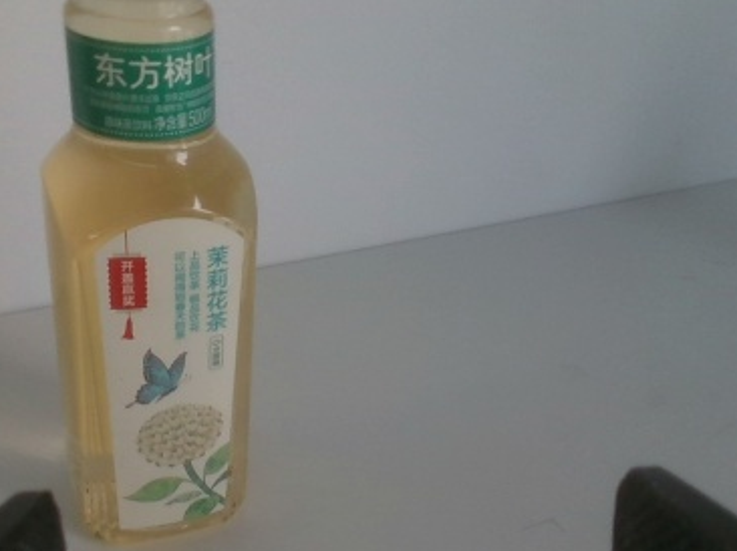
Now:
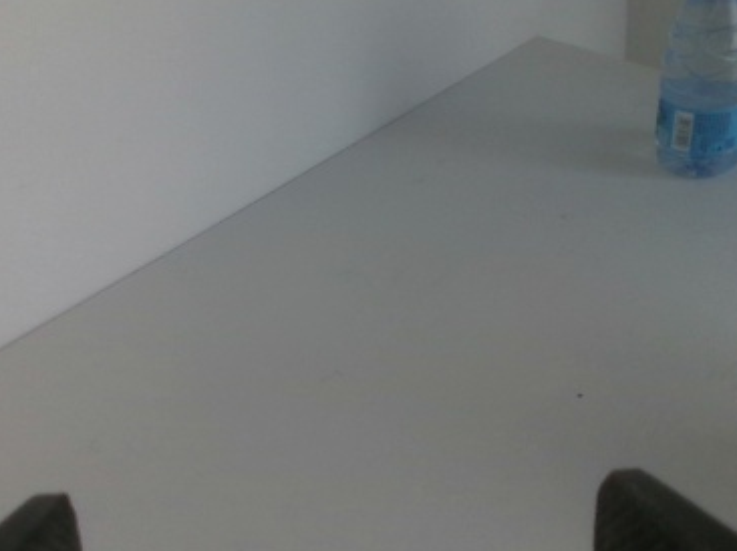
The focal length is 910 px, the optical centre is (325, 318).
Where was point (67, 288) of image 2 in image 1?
hidden
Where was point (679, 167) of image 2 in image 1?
out of view
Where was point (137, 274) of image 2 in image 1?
[276, 268]
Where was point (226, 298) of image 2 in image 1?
[398, 341]
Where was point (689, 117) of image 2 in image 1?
out of view
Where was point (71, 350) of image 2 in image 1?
hidden
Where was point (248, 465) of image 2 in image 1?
out of view
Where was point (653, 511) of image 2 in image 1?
on the gripper
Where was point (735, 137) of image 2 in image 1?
out of view
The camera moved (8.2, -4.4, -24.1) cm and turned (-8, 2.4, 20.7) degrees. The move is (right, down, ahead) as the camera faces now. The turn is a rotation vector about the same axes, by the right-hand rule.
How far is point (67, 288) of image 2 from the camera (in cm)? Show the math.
Match in image 1: hidden, so can't triangulate
Depth ≈ 68.6 cm
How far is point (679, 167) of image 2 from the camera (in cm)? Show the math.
Match in image 1: out of view, so can't triangulate
Depth ≈ 69.2 cm
